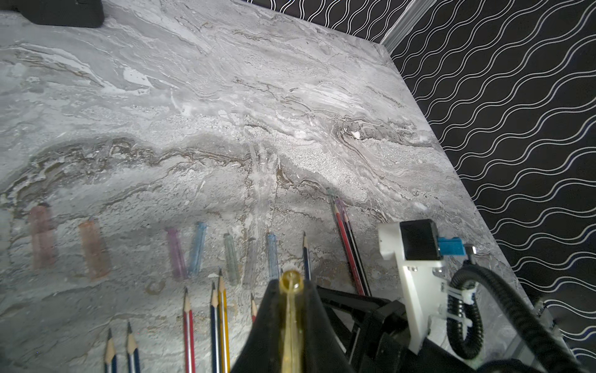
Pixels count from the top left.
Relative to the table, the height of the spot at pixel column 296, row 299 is 15.4 centimeters.
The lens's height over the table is 23.7 centimeters.
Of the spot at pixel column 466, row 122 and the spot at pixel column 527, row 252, the spot at pixel column 466, row 122 is higher.
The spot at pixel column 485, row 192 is 1.7 centimeters above the table.
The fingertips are 13.9 centimeters off the table.
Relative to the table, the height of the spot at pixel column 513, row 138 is 11.0 centimeters.
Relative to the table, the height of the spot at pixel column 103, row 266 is 0.0 centimeters.
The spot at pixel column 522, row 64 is 18.5 centimeters above the table.
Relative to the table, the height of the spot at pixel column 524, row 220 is 5.3 centimeters.
